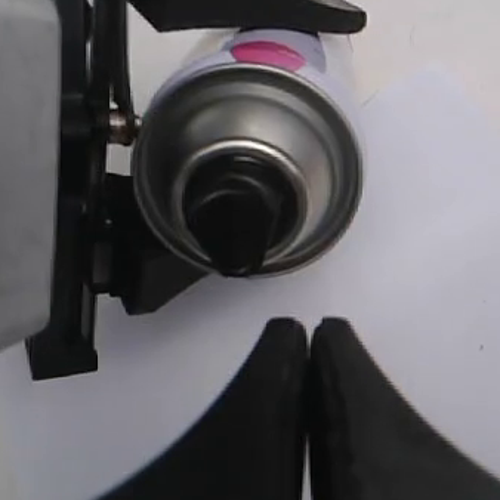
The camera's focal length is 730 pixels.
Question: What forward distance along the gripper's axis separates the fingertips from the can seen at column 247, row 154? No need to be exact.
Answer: about 5 cm

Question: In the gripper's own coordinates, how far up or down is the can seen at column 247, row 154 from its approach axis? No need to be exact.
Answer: up by 3 cm

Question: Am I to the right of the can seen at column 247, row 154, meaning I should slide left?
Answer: yep

